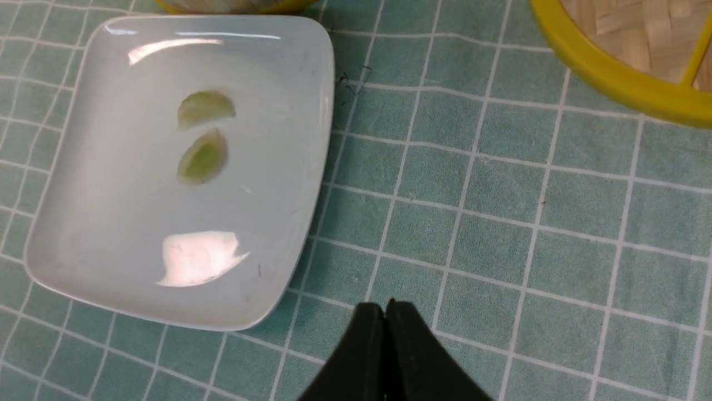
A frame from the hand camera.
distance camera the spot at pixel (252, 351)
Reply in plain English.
The camera is separated from the spot at pixel (252, 351) by 35 centimetres.
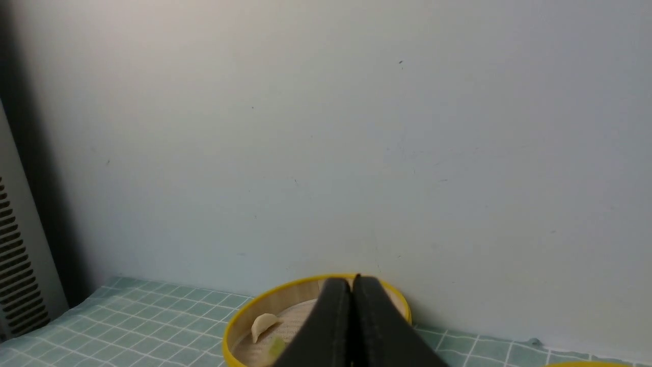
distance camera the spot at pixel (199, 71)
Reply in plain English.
The camera is separated from the spot at pixel (199, 71) by 76 centimetres.
